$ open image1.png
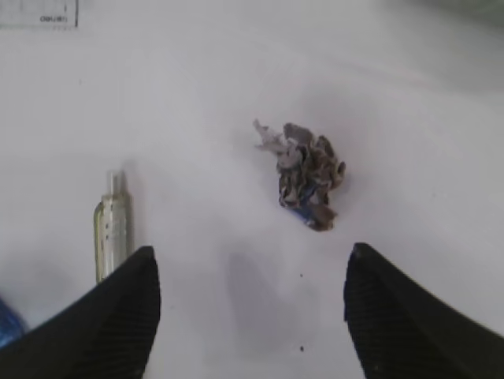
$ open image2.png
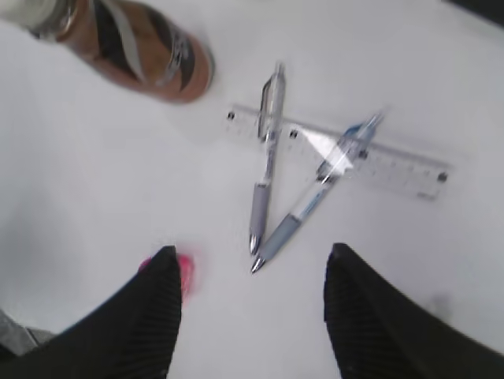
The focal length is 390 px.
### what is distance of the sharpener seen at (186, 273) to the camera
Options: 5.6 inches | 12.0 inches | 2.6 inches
12.0 inches

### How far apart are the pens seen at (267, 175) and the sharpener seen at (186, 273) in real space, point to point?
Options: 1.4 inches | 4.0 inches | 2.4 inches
4.0 inches

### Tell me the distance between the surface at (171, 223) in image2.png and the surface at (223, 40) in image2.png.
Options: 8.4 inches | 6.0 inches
6.0 inches

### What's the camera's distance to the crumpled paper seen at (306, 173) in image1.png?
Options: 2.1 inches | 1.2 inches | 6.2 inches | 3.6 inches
6.2 inches

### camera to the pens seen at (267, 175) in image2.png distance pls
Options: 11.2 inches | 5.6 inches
11.2 inches

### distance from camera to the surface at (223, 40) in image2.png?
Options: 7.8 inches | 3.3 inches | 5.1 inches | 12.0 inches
12.0 inches

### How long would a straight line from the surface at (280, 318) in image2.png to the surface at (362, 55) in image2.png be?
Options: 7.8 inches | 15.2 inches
7.8 inches

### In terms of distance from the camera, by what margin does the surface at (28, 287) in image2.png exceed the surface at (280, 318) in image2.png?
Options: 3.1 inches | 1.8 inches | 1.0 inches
3.1 inches

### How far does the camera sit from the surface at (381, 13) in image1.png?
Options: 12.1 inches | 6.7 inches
6.7 inches

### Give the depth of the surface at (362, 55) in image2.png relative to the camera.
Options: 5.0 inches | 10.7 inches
10.7 inches

